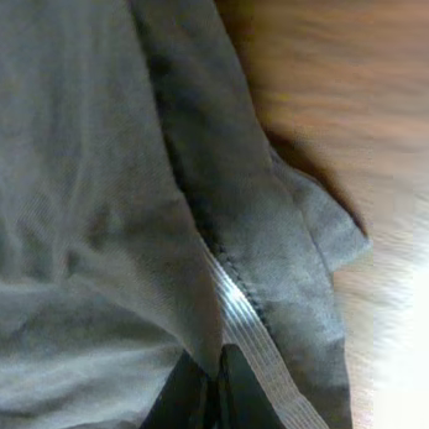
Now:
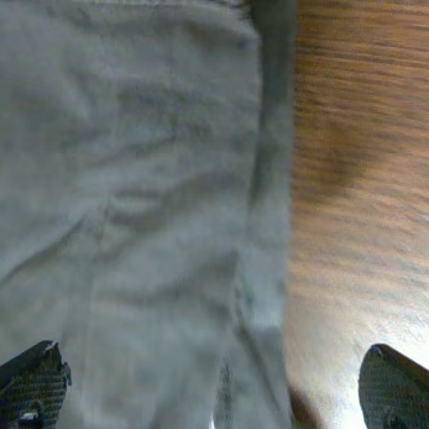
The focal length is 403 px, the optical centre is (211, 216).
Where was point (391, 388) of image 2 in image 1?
on the gripper
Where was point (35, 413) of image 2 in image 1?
on the gripper
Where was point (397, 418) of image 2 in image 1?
on the gripper
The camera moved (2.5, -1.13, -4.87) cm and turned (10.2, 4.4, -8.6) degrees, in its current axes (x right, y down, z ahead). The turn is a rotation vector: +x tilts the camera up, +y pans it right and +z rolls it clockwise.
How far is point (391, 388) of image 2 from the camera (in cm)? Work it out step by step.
In image 1: it moves with the camera, so can't triangulate
Depth by eye ~ 8.0 cm
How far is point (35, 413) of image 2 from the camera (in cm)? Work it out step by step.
In image 1: it moves with the camera, so can't triangulate
Depth by eye ~ 8.1 cm
